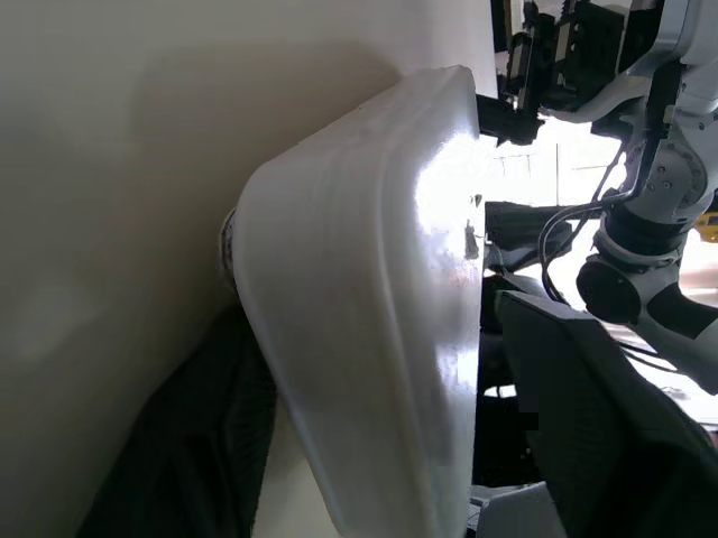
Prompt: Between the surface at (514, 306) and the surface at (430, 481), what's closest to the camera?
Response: the surface at (430, 481)

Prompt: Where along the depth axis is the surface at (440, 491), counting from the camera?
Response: 7.9 centimetres

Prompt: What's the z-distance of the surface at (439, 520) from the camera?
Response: 8.1 centimetres

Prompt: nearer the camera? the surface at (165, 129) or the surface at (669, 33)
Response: the surface at (165, 129)

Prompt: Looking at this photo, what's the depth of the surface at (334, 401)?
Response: 7.3 centimetres

